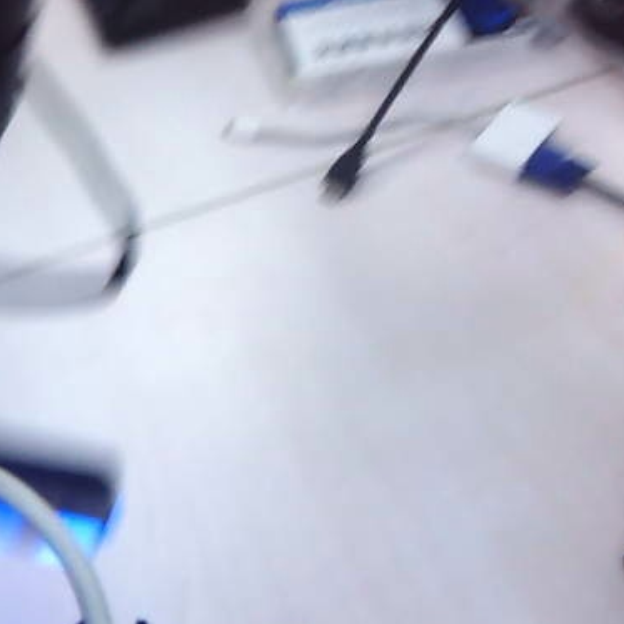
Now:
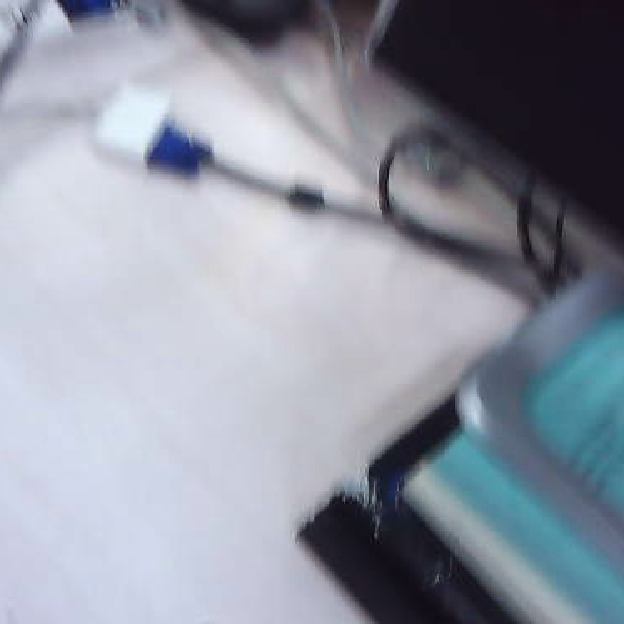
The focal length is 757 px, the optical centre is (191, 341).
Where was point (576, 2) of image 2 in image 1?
out of view
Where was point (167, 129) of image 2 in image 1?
[548, 147]
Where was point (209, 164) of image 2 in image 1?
[586, 183]
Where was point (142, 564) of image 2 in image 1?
[460, 539]
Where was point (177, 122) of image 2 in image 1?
[560, 141]
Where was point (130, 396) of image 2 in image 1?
[471, 389]
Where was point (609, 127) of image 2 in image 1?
out of view
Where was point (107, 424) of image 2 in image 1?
[445, 409]
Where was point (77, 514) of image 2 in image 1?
[405, 480]
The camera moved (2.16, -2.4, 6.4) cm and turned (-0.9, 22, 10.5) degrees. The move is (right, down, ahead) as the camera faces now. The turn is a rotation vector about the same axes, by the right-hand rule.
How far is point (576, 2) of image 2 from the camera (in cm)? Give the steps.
Match in image 1: out of view, so can't triangulate
Depth ≈ 25.1 cm
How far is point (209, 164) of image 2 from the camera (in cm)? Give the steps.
Match in image 1: (586, 183)
Lens distortion: small
Corrected for the turn = (586, 183) rotated by (0.9, -22, -10.5) degrees = (235, 150)
Disparity in x = 235 - 209 = 26 px
Pixels from centre = 235 - 191 = 44 px
Depth = (focal length * move right - pixels from centre * move ahead) / disparity = (757 * 2.16 - 44 * 6.4) / 26 = (1635.12 - 281.6) / 26 = 1353.52 / 26 = 52.1 cm
